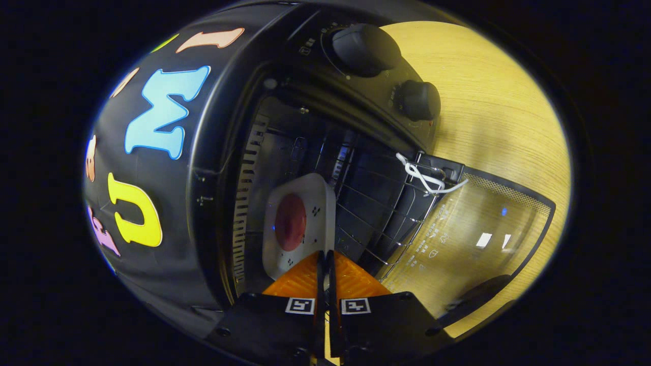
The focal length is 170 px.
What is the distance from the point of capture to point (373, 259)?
164mm

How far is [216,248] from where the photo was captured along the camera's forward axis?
2.59 inches

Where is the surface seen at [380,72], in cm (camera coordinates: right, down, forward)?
(2.8, -7.5, 6.8)

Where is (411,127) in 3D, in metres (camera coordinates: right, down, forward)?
(0.062, -0.053, 0.107)

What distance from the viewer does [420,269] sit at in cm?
15.4

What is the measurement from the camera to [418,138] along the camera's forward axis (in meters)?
0.118

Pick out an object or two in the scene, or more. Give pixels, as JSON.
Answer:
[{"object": "white square plate", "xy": [316, 195]}, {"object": "table", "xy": [498, 101]}, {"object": "open black toaster oven", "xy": [285, 137]}]

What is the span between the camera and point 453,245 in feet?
0.426

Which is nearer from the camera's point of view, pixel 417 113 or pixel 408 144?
pixel 417 113

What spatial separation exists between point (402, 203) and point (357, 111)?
4.22 inches

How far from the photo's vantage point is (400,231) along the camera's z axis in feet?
0.487

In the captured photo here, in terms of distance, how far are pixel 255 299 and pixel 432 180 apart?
0.461ft

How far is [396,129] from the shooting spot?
4.01 inches

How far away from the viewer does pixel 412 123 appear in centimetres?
10.6

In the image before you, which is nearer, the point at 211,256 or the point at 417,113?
the point at 211,256

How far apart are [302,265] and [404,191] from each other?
0.381 ft

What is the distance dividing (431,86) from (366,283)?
156 mm

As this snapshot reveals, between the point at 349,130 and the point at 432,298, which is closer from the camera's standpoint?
the point at 349,130
